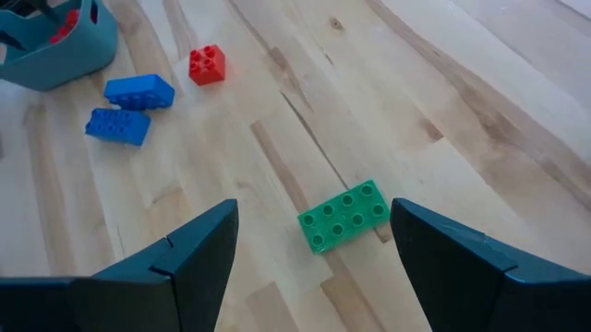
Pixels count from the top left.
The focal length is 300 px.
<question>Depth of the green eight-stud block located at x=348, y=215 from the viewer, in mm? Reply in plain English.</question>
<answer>It's 218 millimetres away.</answer>
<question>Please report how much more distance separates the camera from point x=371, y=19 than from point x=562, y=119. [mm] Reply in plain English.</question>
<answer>73 millimetres farther.</answer>
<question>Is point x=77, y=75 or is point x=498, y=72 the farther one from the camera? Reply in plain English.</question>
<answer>Looks like point x=77, y=75.</answer>
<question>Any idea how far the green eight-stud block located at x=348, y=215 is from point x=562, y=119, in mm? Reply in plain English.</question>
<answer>Approximately 170 millimetres.</answer>
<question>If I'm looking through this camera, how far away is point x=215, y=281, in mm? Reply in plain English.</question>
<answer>It's about 83 millimetres away.</answer>
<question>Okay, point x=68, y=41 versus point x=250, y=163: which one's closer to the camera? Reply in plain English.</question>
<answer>Point x=250, y=163 is closer to the camera.</answer>
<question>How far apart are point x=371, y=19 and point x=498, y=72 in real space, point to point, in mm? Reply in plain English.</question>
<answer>Roughly 121 millimetres in a straight line.</answer>
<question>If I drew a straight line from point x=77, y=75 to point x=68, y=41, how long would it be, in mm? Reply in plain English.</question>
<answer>They're about 61 millimetres apart.</answer>
